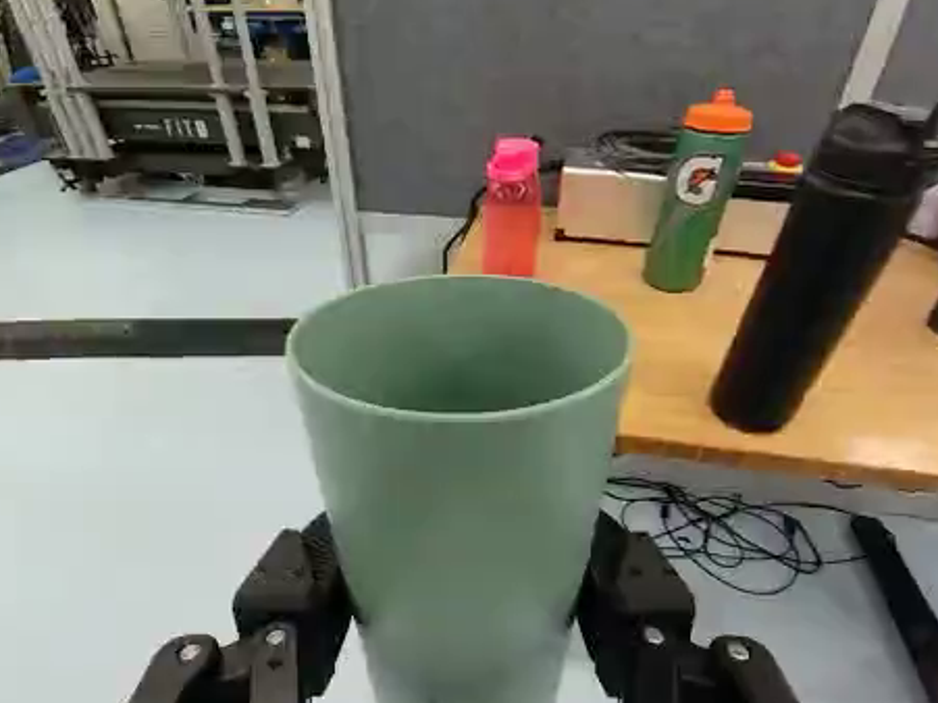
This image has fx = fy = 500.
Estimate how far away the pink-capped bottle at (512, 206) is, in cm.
58.6
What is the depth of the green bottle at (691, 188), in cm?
57.3
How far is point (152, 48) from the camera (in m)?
5.63
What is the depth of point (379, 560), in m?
0.10
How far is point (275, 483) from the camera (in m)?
1.30
